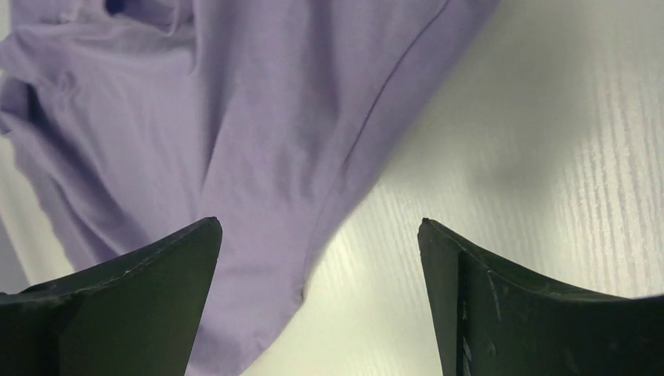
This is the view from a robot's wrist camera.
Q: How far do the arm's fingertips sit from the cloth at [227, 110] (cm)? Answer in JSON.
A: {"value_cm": 13.7}
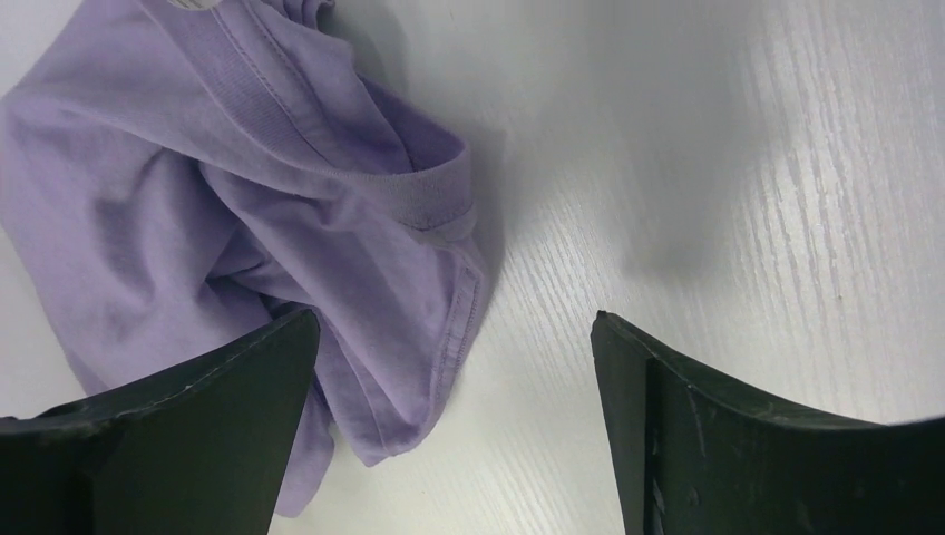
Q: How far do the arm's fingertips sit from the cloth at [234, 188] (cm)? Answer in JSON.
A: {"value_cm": 9.1}
